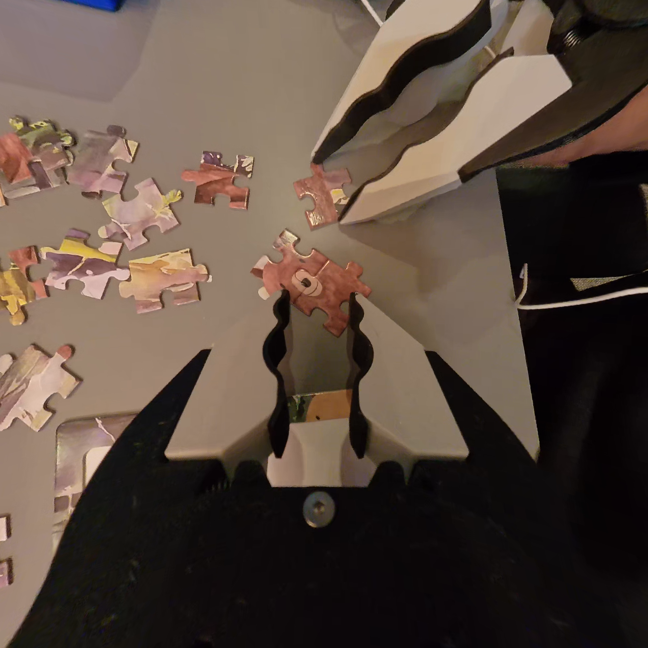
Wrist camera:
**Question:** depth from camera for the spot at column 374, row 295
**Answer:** 6.2 inches.

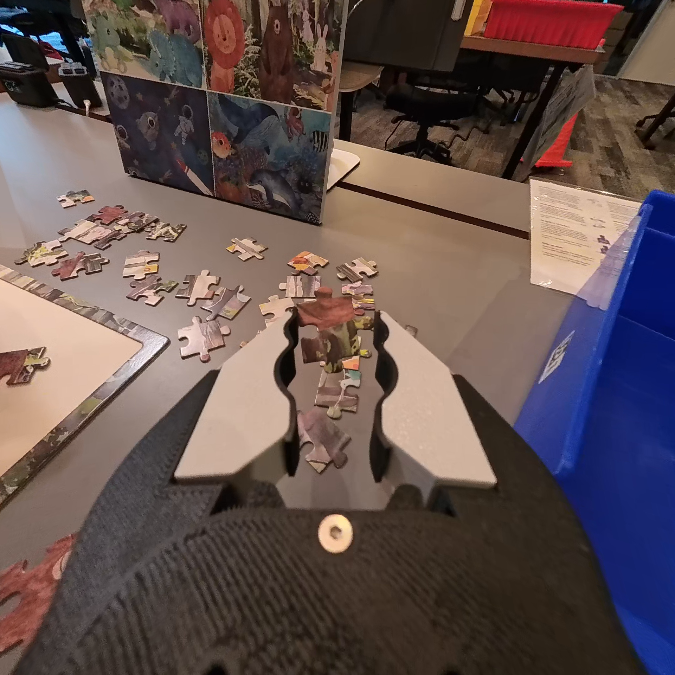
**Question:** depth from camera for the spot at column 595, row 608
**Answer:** 1.8 inches.

